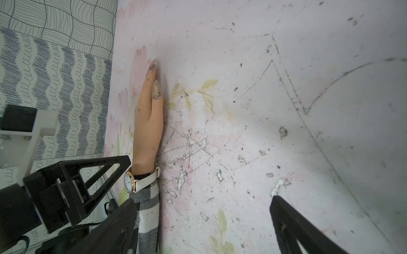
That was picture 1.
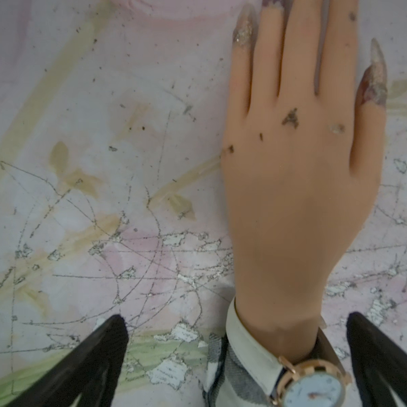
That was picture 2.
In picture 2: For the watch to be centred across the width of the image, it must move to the left.
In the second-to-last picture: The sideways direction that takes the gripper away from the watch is right.
